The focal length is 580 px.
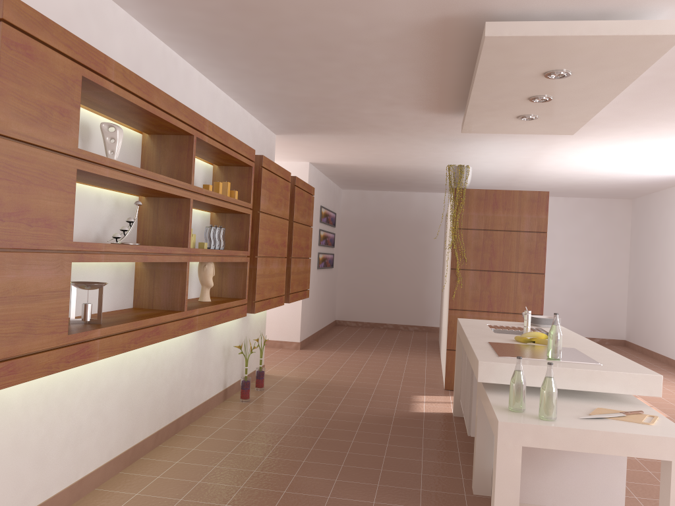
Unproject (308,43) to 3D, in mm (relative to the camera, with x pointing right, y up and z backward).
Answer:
(-168, 1224, -3419)

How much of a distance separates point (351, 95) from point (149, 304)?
7.46ft

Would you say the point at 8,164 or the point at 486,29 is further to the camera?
the point at 486,29

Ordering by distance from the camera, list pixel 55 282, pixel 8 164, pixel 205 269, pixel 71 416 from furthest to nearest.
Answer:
pixel 205 269
pixel 71 416
pixel 55 282
pixel 8 164

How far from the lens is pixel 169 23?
3.22 m

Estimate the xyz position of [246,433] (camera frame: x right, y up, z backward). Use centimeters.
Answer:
(-64, -126, -407)

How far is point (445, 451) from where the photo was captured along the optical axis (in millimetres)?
3902

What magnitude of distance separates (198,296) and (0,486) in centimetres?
189

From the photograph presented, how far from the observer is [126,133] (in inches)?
119

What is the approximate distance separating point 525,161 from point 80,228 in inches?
215

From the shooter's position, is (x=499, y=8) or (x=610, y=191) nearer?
(x=499, y=8)

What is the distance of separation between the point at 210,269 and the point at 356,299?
7.04 m

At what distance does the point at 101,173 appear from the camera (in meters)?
2.28

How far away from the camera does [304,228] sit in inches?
235

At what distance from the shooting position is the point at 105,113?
2723 mm

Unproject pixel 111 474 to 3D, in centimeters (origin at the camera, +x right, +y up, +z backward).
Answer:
(-122, -120, -317)

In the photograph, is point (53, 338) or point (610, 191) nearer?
point (53, 338)

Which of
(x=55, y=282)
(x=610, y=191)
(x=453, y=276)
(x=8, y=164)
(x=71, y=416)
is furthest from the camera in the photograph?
(x=610, y=191)

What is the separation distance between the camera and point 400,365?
701cm

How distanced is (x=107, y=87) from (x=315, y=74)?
1.95 meters

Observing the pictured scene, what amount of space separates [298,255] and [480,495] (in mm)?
3104

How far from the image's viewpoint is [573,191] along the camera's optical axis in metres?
9.32

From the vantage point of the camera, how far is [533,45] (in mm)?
2900
